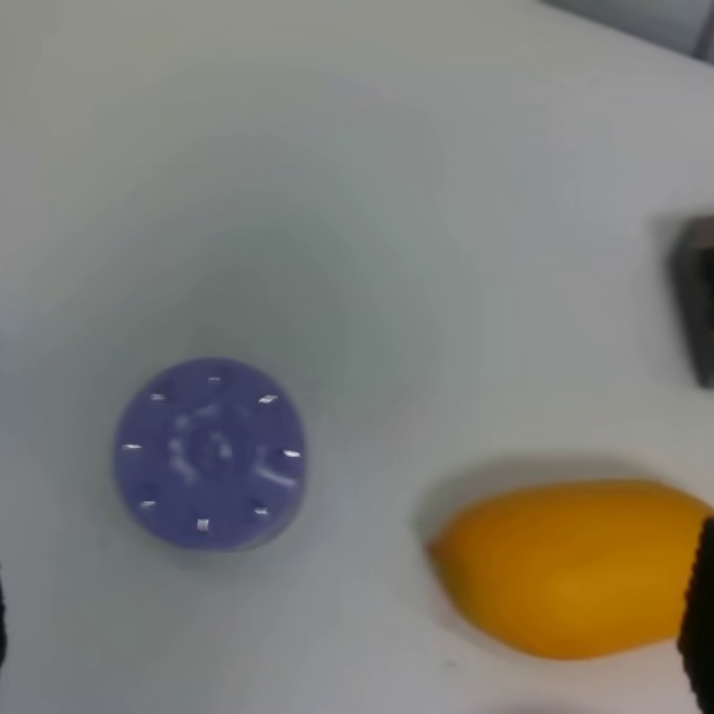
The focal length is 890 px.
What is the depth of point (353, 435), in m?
0.39
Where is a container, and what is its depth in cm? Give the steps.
Position in the image: (211, 451)
Edge pixels: (113, 454), (305, 454)
Size in the image = 305 - 113 = 192 px
Physical size ~ 7.4 cm
Depth = focal length * physical size / size in the image = 890 * 7.4 / 192 = 34.3 cm
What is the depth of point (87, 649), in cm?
37.0
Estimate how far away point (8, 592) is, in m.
0.38
